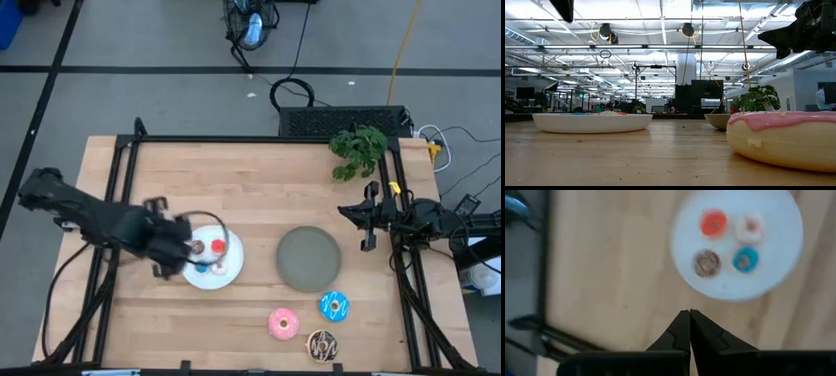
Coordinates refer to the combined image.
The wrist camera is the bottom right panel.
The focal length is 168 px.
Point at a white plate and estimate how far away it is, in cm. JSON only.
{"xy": [769, 267], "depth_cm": 25.6}
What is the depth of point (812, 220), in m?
0.246
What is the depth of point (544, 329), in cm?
42.1
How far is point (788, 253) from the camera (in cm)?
24.4
